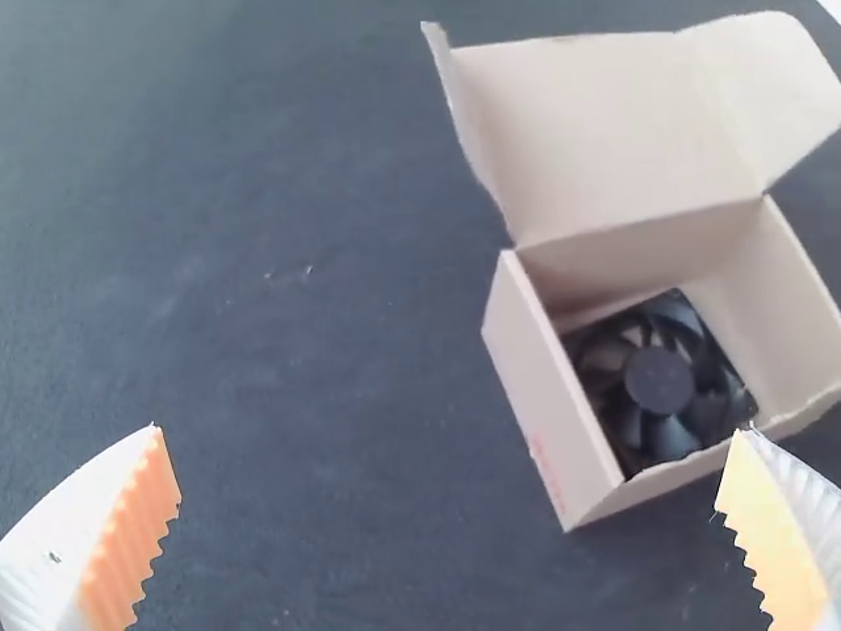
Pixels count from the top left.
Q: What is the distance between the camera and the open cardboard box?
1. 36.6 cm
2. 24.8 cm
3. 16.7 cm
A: 1.
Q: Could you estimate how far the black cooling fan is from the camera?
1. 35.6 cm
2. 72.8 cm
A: 1.
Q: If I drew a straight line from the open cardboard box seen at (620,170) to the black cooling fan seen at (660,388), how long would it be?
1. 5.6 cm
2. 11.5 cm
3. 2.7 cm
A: 2.
